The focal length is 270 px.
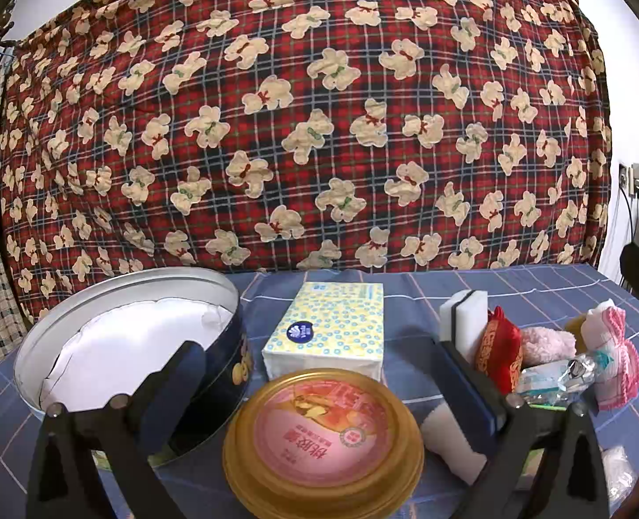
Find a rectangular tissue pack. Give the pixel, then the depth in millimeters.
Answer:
(329, 331), 214 millimeters

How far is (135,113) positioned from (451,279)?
0.62 metres

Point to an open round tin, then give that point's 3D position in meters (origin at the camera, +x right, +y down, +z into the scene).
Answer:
(125,361), at (-0.216, 0.113, 0.228)

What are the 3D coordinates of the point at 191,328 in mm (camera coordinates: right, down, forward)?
(-158, 85, 300)

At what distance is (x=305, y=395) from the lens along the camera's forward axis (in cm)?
15.0

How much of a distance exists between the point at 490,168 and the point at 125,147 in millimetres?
661

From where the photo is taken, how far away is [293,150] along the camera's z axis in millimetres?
379

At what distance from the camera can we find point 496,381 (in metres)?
0.16

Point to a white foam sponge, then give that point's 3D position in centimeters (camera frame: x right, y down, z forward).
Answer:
(454, 443), at (8.7, 11.7, 12.7)

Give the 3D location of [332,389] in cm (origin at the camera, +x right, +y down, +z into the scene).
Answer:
(0.8, 8.0, 15.4)

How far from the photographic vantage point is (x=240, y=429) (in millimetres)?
125

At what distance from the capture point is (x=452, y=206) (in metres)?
0.43

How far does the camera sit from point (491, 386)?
2.78 inches

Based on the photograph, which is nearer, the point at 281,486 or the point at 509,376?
the point at 281,486

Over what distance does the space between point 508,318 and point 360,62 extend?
426 millimetres

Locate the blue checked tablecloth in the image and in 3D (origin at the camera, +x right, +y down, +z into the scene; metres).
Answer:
[545, 287], at (0.419, 0.048, 0.369)

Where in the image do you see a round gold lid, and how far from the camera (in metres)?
(324,450), 0.113 metres

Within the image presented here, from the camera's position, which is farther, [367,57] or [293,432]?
[367,57]

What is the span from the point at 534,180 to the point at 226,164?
1.892ft

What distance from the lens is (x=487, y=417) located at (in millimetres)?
60

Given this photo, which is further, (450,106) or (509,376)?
(450,106)

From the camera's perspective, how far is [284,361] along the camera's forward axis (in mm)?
200
